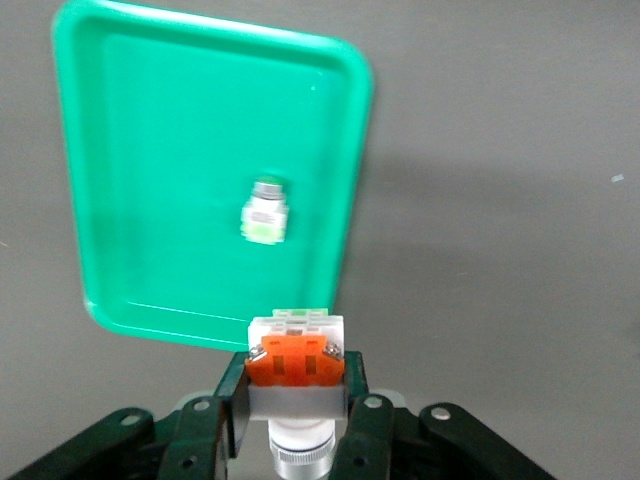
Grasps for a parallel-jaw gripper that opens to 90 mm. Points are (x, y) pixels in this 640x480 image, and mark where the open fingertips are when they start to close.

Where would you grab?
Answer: [[239, 202], [297, 211]]

